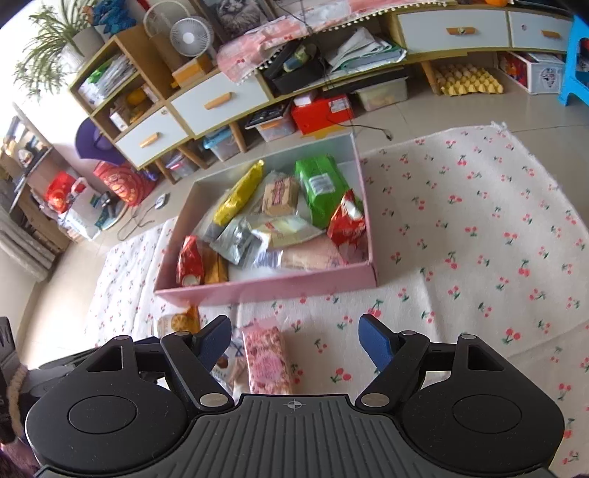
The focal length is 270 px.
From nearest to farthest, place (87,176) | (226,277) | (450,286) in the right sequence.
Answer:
1. (450,286)
2. (226,277)
3. (87,176)

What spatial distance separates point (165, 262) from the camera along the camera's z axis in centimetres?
31.7

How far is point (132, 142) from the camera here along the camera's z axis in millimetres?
1033

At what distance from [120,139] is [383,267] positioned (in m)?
1.290

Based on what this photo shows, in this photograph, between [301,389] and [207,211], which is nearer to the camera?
[301,389]

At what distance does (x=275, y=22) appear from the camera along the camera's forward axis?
73.1 cm

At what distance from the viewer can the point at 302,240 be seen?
0.268m

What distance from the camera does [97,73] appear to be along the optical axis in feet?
2.356

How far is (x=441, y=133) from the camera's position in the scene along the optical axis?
311 millimetres

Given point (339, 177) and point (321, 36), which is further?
point (321, 36)

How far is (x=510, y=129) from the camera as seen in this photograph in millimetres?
646

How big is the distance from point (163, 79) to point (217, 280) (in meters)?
1.042

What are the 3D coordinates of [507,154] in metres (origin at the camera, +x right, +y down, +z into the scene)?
(0.258, -0.120, 0.244)

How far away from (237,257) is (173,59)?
1045 mm

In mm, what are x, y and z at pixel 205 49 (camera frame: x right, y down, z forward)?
(-349, -798, 811)

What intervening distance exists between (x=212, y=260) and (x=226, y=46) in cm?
95.6

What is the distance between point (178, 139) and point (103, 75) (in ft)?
1.553

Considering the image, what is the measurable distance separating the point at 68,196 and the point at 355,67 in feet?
5.646

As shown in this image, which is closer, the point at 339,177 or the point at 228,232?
the point at 339,177

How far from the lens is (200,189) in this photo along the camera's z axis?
0.400m

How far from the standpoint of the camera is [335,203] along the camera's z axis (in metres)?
0.272

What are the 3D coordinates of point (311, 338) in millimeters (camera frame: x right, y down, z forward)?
(14, 78, 242)

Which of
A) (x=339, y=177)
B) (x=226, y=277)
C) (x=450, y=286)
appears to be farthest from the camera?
(x=226, y=277)
